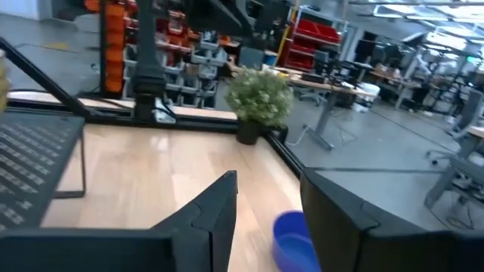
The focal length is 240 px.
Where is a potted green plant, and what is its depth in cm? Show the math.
Location: (259, 95)
Edge pixels: (234, 110), (292, 94)
Apparent span = √((292 - 234)² + (110 - 94)²) = 60 px
Physical span ≈ 15.7 cm
Depth = focal length × physical span / apparent span = 240 × 15.7 / 60 = 62.8 cm
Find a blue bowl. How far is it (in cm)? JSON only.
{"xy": [293, 249], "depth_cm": 40.7}
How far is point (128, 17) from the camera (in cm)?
225.2
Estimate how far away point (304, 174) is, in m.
0.101
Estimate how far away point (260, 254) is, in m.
0.384
